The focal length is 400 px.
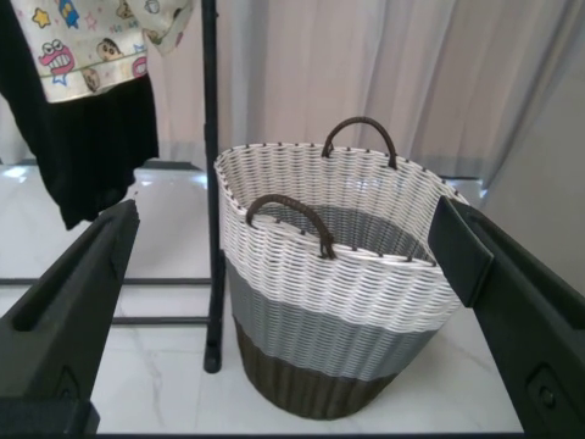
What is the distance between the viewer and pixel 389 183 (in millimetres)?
817

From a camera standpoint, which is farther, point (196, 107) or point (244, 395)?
point (196, 107)

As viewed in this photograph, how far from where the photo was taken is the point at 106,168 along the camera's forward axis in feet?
2.55

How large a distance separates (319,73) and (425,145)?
536 mm

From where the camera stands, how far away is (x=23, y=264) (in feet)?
3.59

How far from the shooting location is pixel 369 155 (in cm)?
80.7

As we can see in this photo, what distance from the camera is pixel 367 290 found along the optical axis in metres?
0.59

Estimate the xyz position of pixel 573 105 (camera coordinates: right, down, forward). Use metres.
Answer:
(0.777, -0.317, 1.167)

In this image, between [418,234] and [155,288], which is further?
[155,288]

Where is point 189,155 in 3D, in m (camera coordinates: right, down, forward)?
(-0.427, -0.266, 1.612)

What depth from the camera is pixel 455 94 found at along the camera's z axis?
1.58 m

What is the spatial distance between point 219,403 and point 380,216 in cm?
52.1

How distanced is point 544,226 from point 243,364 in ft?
3.10

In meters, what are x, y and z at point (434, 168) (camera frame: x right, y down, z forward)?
(0.593, -0.213, 1.727)

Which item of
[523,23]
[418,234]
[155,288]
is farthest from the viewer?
[523,23]

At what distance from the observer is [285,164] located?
862 millimetres

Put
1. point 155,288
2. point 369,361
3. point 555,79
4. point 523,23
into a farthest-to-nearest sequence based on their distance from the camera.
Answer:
point 523,23, point 555,79, point 155,288, point 369,361

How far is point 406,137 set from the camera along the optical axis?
1605 millimetres

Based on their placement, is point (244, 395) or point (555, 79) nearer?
point (244, 395)

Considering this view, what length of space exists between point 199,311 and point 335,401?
1.441 ft

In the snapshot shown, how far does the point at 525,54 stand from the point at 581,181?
633mm

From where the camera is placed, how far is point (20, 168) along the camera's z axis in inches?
58.92

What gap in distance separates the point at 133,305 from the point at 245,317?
42.4 cm
